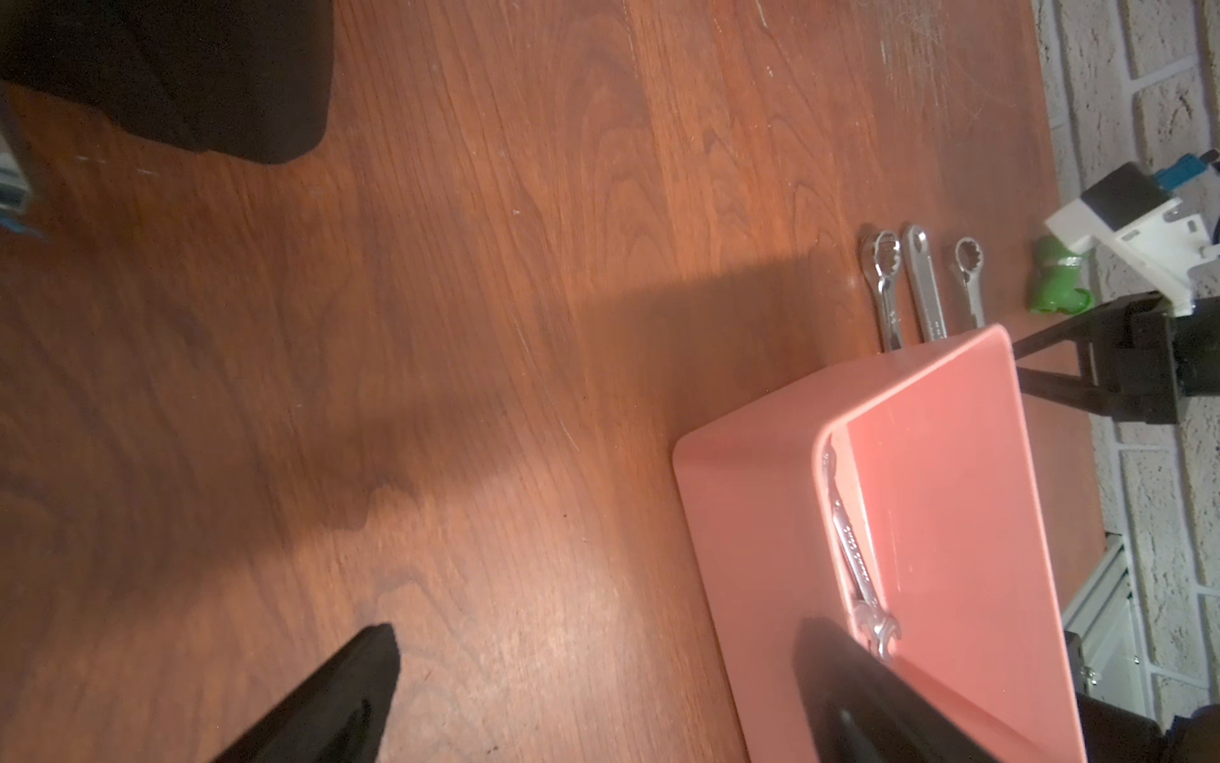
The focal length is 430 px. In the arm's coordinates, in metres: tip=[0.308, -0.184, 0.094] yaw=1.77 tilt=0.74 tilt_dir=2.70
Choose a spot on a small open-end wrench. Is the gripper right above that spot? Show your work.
Small open-end wrench: at (883, 247)
Going straight down, the gripper lands at: (505, 544)
Gap right in the image ≈ 0.264 m
Gap up in the image ≈ 0.160 m
Image right, in the arm's axes = (cos(yaw), sin(yaw)) = (cos(1.77), sin(1.77)) = (-0.198, 0.980)
Image up, in the arm's axes = (-sin(yaw), cos(yaw)) = (-0.980, -0.198)
Move = gap right × image right + gap up × image up = 0.264 × (-0.198, 0.980) + 0.160 × (-0.980, -0.198) = (-0.209, 0.227) m
Target = tip + move = (0.308, -0.184) + (-0.209, 0.227) = (0.099, 0.043) m
Length of the move = √((-0.209)² + 0.227²) = 0.309 m
Lined up (within 0.02 m)? 0.309 ≥ 0.02, so no
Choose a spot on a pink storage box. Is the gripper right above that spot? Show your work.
Pink storage box: at (917, 411)
Going straight down, the gripper lands at: (505, 544)
Gap right in the image ≈ 0.219 m
Gap up in the image ≈ 0.051 m
Image right, in the arm's axes = (cos(yaw), sin(yaw)) = (cos(1.77), sin(1.77)) = (-0.198, 0.980)
Image up, in the arm's axes = (-sin(yaw), cos(yaw)) = (-0.980, -0.198)
Move = gap right × image right + gap up × image up = 0.219 × (-0.198, 0.980) + 0.051 × (-0.980, -0.198) = (-0.093, 0.205) m
Target = tip + move = (0.308, -0.184) + (-0.093, 0.205) = (0.215, 0.021) m
Length of the move = √((-0.093)² + 0.205²) = 0.225 m
Lined up (within 0.02 m)? 0.225 ≥ 0.02, so no
